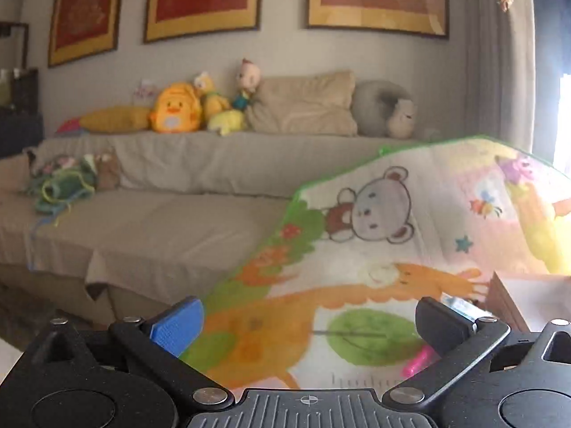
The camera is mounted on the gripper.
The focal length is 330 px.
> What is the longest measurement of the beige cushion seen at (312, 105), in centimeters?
That's around 43 cm.
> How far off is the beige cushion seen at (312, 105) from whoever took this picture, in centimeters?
Estimated at 138 cm.
